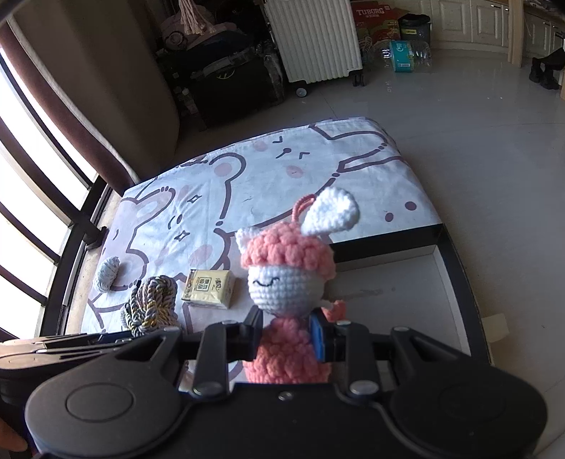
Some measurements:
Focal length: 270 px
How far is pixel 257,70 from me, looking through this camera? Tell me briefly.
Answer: From the lens, pixel 257,70 is about 97.6 cm away.
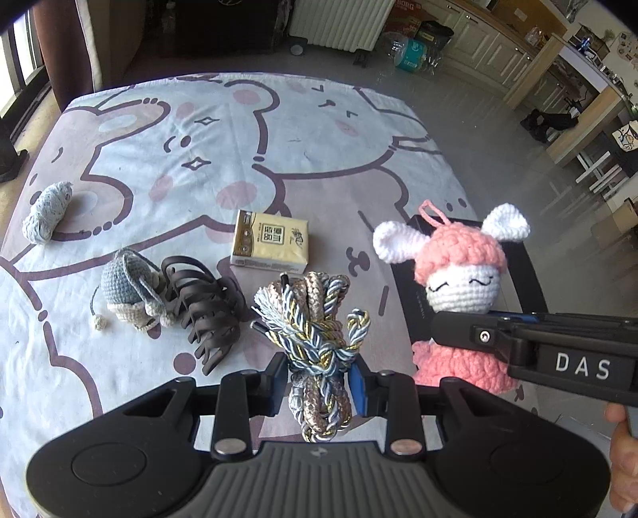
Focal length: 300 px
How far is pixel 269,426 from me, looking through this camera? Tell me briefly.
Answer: From the lens, pixel 269,426 is about 24.3 cm away.
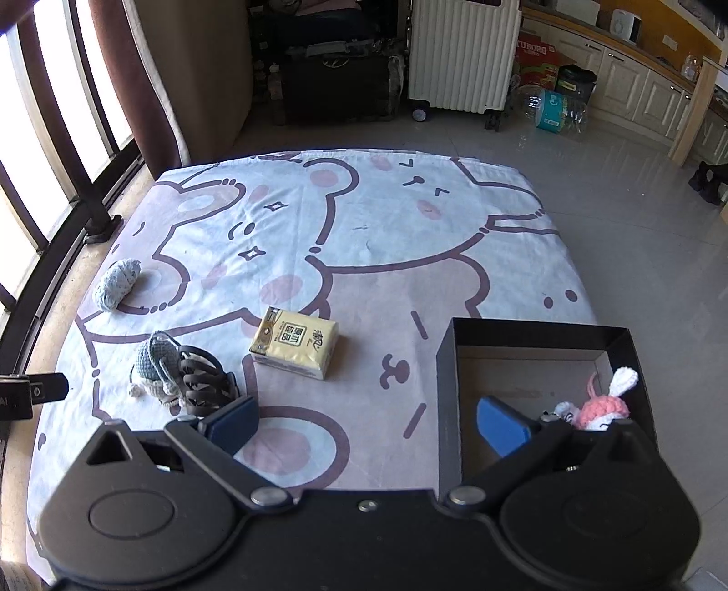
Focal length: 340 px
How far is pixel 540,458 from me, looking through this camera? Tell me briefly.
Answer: From the lens, pixel 540,458 is about 6.5 cm away.
